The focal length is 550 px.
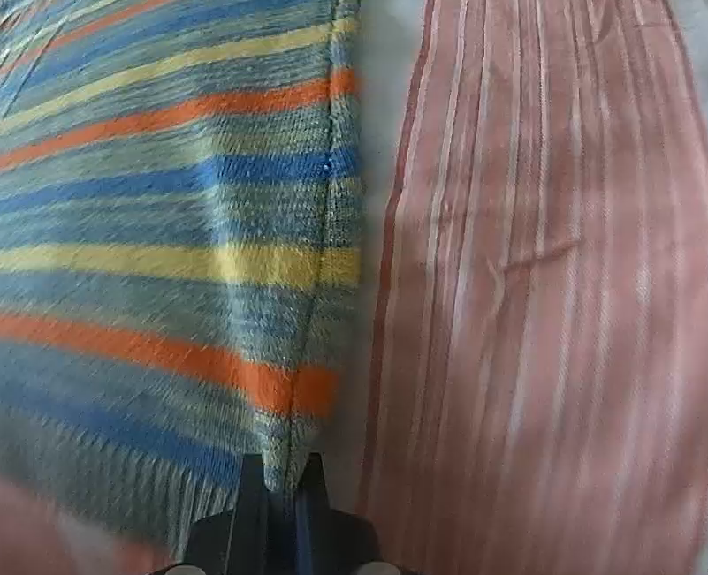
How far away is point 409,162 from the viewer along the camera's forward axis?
0.136 metres

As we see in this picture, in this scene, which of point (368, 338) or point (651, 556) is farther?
point (368, 338)

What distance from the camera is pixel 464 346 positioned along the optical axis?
4.56 inches

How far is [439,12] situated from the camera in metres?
0.158

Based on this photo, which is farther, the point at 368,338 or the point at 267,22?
the point at 267,22

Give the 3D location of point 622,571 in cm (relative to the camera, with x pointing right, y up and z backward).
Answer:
(5.7, -5.5, -9.1)

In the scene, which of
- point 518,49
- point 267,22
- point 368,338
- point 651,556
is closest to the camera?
point 651,556

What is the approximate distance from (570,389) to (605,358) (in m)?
0.010

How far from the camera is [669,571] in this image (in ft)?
0.287

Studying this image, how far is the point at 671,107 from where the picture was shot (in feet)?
0.401

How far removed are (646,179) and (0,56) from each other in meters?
0.359

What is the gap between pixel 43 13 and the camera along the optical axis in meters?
0.285

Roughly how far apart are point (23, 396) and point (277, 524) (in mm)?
102

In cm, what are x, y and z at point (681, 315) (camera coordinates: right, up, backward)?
(7.1, -0.5, -10.3)

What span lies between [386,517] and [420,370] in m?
0.032

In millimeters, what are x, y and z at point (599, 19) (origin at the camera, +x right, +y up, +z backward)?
(77, 82, -141)

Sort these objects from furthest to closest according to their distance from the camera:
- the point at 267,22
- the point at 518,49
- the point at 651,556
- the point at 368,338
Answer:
the point at 267,22, the point at 518,49, the point at 368,338, the point at 651,556

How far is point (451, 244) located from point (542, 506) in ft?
0.200

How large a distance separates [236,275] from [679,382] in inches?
4.09

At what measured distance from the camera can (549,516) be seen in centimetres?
9.8

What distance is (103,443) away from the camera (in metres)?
0.133

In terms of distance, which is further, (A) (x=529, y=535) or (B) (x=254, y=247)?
(B) (x=254, y=247)

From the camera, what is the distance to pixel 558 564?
94 mm
